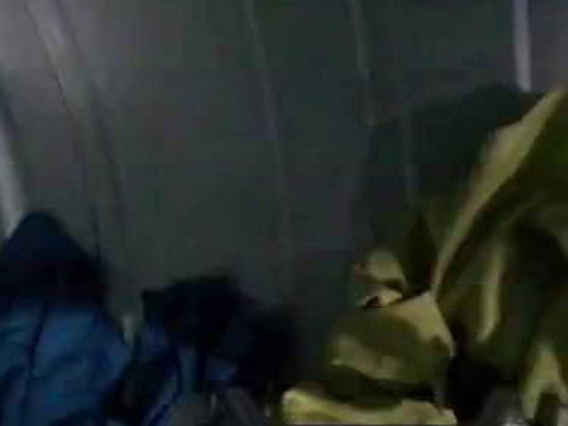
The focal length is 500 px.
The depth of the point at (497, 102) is 193mm.
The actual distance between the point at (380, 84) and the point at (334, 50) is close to 23mm.
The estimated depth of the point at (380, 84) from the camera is 201mm.
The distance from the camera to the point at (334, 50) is 200mm.
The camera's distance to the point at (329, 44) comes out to 199mm.
